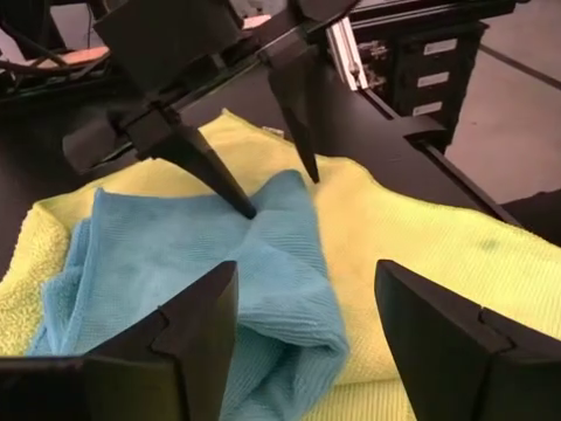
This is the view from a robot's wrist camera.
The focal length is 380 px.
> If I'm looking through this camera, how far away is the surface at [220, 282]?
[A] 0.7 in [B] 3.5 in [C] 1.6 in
B
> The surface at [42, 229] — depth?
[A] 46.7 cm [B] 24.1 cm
B
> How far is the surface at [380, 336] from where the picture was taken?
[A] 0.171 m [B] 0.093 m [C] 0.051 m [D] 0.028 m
A
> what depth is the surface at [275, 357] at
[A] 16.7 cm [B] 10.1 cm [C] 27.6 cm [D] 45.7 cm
A
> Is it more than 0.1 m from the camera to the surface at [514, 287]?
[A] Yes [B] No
A
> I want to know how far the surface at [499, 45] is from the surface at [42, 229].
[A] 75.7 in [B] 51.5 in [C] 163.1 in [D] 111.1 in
D
